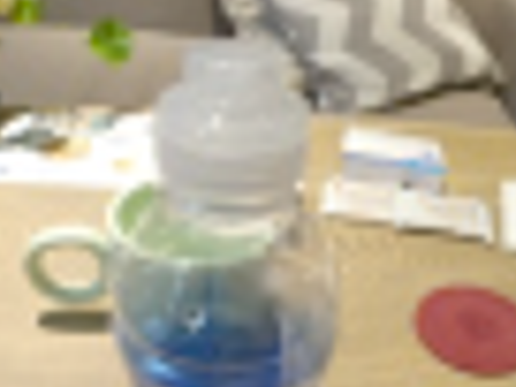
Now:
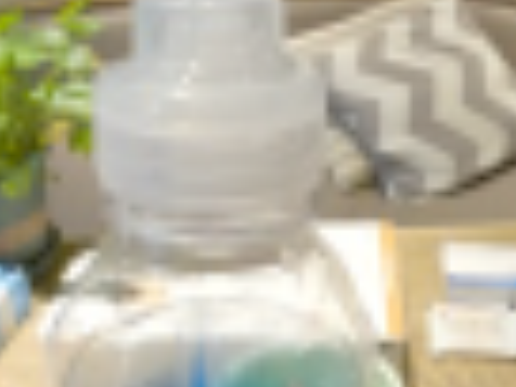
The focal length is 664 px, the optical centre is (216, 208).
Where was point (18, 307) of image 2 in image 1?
out of view
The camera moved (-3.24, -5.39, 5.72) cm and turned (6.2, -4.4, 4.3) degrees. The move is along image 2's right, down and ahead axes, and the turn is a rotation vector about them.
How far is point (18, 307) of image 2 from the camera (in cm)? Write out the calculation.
Match in image 1: out of view, so can't triangulate
Depth by eye ≈ 55.4 cm
